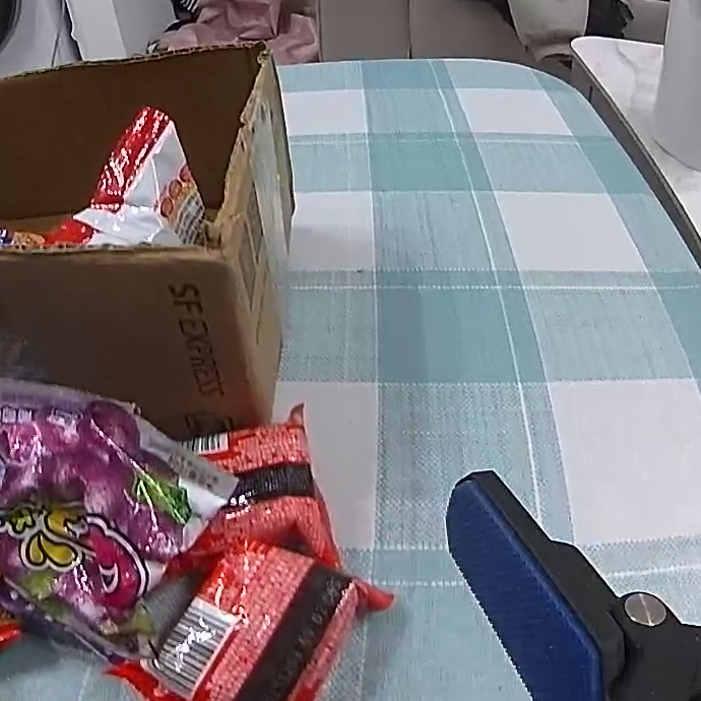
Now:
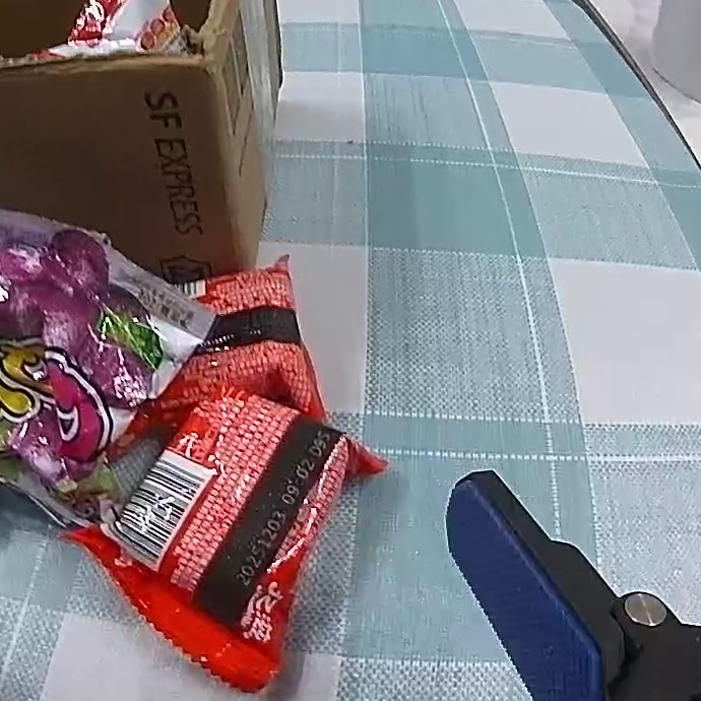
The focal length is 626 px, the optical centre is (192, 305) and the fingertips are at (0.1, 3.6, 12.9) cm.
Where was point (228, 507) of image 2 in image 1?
[252, 648]
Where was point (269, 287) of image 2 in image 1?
[286, 443]
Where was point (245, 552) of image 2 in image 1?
[267, 685]
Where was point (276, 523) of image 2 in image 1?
[295, 661]
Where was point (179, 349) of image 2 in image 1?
[206, 509]
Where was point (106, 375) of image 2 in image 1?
[141, 533]
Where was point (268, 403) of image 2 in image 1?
[286, 555]
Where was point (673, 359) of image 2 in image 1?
[665, 472]
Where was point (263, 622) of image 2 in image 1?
out of view
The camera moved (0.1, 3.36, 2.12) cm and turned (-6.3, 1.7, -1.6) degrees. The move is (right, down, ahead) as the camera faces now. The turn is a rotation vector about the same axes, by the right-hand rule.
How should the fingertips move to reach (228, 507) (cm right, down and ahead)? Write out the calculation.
In image 1: (252, 648)
Lens distortion: too large to triangulate
Estimated depth ≈ 16.7 cm
Right of the camera ≈ 1.0 cm
Down from the camera ≈ 5.6 cm
From the fingertips = (right, down, depth) − fingertips = (1.0, 5.6, 16.7) − (0.1, 3.6, 12.9) = (0.9, 2.0, 3.8) cm
Between the fingers? no
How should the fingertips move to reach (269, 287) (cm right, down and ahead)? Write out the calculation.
In image 1: (286, 443)
Lens distortion: small
Corrected for the turn = (286, 443) rotated by (6.3, -1.7, 1.6) degrees = (263, 374)
Parallax in y = 374 − 287 = 87 px
Pixels from centre = 374 − 305 = 69 px
Depth = (focal length × move down − pixels from centre × move ahead) ÷ parallax = (626 × 3.36 − 69 × 2.12) ÷ 87 = (2103.36 − 146.28) ÷ 87 = 1957.08 ÷ 87 = 22.5 cm
Right of the camera = (x − centre x) × depth ÷ focal length = (269 − 192) × 22.5 ÷ 626 = 2.8 cm
Down from the camera = (y − centre y) × depth ÷ focal length = (287 − 305) × 22.5 ÷ 626 = -0.6 cm
From the fingertips = (right, down, depth) − fingertips = (2.8, -0.6, 22.5) − (0.1, 3.6, 12.9) = (2.7, -4.2, 9.6) cm
Between the fingers? no
